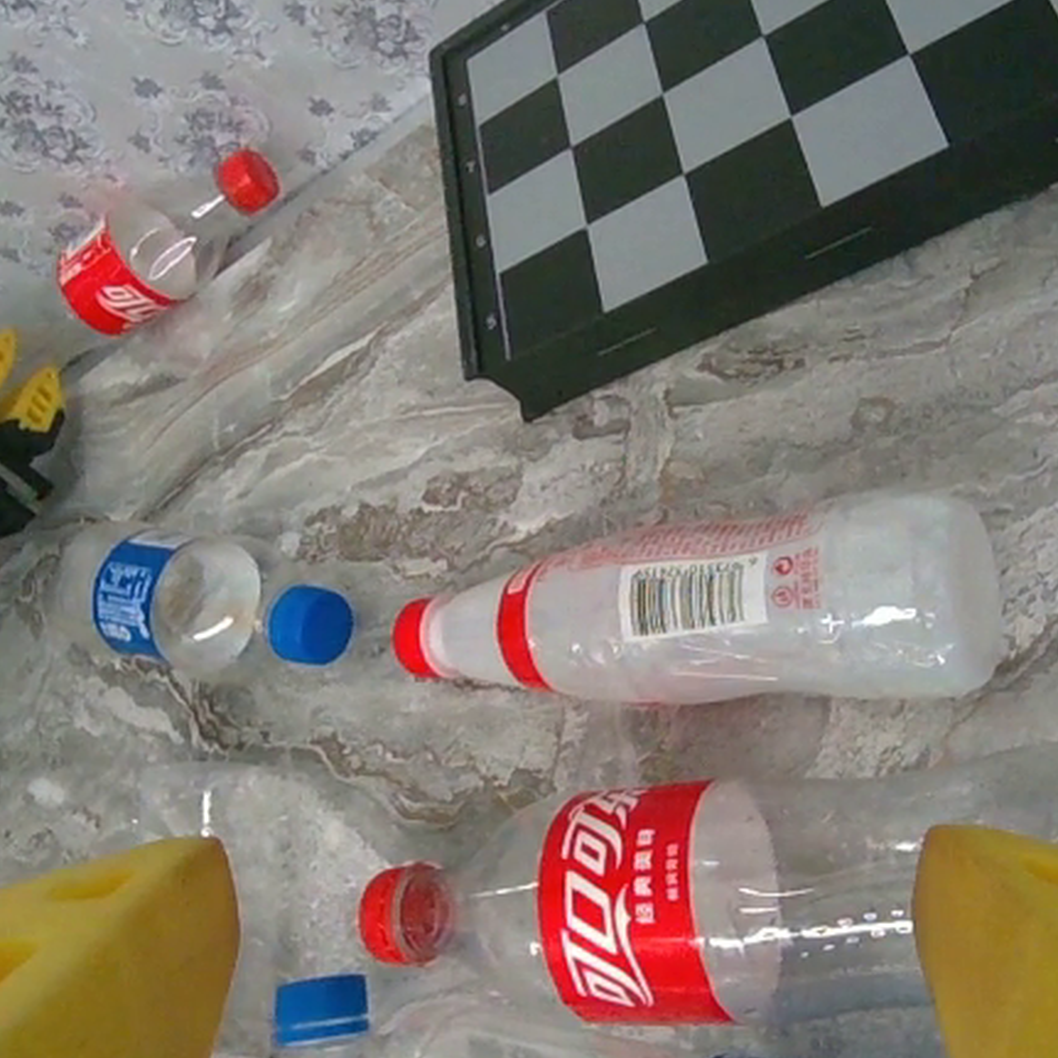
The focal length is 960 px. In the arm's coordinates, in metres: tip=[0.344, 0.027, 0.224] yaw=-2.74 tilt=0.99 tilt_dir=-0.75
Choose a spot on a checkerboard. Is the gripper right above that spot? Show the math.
Checkerboard: pixel (882, 99)
Where the gripper would land: (982, 915)
Offset right in the image ~ 0.024 m (as if seen from straight overhead; perspective puts the point's pixel left of the landing spot)
Offset up in the image ~ 0.235 m
Image right, in the arm's axes = (cos(yaw), sin(yaw)) = (cos(-2.74), sin(-2.74)) = (-0.920, -0.391)
Image up, in the arm's axes = (-sin(yaw), cos(yaw)) = (0.391, -0.920)
Move = offset right * image right + offset up * image up = 0.024 * (-0.920, -0.391) + 0.235 * (0.391, -0.920) = (0.070, -0.226) m
Target = tip + move = (0.344, 0.027) + (0.070, -0.226) = (0.414, -0.199) m
Distance to move = sqrt(0.070**2 + (-0.226)**2) = 0.237 m
Lined up (within 0.02 m)? 0.237 >= 0.02, so no
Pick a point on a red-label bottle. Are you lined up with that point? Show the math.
Red-label bottle: pixel (637, 909)
Where the gripper would land: (982, 915)
Offset right in the image ~ -0.071 m
Offset up in the image ~ 0.003 m
Image right, in the arm's axes = (cos(yaw), sin(yaw)) = (cos(-2.74), sin(-2.74)) = (-0.920, -0.391)
Image up, in the arm's axes = (-sin(yaw), cos(yaw)) = (0.391, -0.920)
Move = offset right * image right + offset up * image up = -0.071 * (-0.920, -0.391) + 0.003 * (0.391, -0.920) = (0.066, 0.025) m
Target = tip + move = (0.344, 0.027) + (0.066, 0.025) = (0.410, 0.052) m
Distance to move = sqrt(0.066**2 + 0.025**2) = 0.071 m
Lined up (within 0.02 m)? 0.071 >= 0.02, so no
